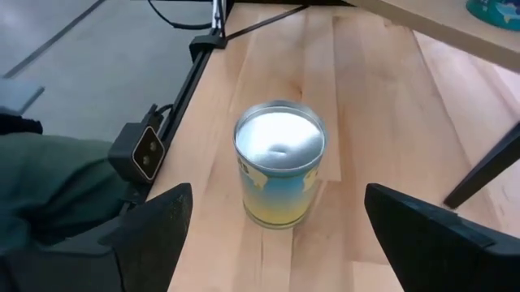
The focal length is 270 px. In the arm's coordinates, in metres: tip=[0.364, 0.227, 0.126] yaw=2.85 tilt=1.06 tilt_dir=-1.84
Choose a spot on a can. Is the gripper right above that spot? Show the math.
Can: pixel (280, 133)
Going straight down, the gripper lands at: (277, 280)
Offset right in the picture ≈ 0.004 m
Offset up in the picture ≈ 0.074 m
Picture right, in the arm's axes = (cos(yaw), sin(yaw)) = (cos(2.85), sin(2.85)) = (-0.958, 0.287)
Picture up, in the arm's axes = (-sin(yaw), cos(yaw)) = (-0.287, -0.958)
Move = offset right · picture right + offset up · picture up = 0.004 · (-0.958, 0.287) + 0.074 · (-0.287, -0.958) = (-0.025, -0.070) m
Target = tip + move = (0.364, 0.227) + (-0.025, -0.070) = (0.339, 0.157) m
Length of the move = √((-0.025)² + (-0.070)²) = 0.074 m
Lined up (within 0.02 m)? 0.074 ≥ 0.02, so no
